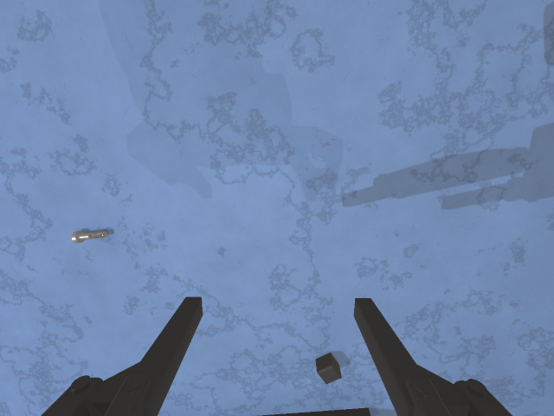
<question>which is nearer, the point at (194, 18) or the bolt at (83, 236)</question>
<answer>the point at (194, 18)</answer>
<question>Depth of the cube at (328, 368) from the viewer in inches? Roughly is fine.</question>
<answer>~10 inches</answer>
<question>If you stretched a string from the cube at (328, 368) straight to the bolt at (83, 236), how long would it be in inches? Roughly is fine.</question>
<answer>~11 inches</answer>
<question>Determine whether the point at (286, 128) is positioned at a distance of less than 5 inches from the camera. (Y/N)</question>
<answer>N</answer>
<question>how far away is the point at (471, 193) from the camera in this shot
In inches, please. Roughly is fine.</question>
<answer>~9 inches</answer>
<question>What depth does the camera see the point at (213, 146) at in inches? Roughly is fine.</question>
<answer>~9 inches</answer>
